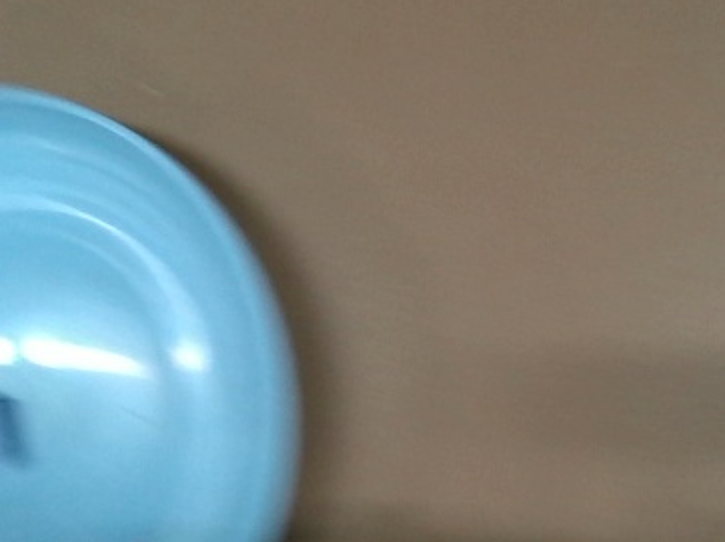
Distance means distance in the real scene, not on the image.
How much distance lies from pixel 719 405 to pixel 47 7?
259mm

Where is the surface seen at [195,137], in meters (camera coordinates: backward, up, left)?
(-0.265, 0.044, 0.055)

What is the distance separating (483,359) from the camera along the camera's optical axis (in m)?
0.244

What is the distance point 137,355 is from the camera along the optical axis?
0.251 meters

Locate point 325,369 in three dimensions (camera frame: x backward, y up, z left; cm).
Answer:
(-25.0, -3.2, 1.2)

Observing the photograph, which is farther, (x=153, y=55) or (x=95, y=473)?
(x=153, y=55)

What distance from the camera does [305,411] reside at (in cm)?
24.9

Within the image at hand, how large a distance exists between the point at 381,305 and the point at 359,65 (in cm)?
8.0

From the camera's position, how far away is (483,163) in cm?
25.2

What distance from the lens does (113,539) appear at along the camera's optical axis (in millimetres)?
244

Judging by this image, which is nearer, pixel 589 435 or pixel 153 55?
pixel 589 435

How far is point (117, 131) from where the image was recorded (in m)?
0.243

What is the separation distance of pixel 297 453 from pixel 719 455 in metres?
0.133

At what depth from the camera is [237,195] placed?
0.261m

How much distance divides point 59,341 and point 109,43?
102mm

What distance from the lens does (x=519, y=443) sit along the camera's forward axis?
23.9cm

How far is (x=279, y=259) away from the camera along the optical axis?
256mm

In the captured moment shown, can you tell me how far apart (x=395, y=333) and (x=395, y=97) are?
0.254 ft

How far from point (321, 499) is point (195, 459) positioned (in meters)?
0.041

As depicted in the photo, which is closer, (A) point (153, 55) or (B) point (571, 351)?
(B) point (571, 351)

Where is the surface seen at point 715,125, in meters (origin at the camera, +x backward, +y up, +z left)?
(-0.243, 0.047, -0.113)
